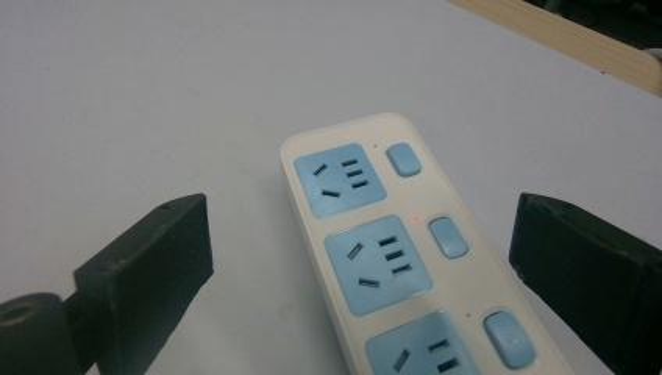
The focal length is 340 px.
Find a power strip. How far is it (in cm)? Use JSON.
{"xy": [433, 316], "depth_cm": 12.3}
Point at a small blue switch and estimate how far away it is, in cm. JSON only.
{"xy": [400, 153], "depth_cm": 16.2}
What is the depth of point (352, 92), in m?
0.229
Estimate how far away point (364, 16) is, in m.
0.279
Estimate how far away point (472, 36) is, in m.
0.268
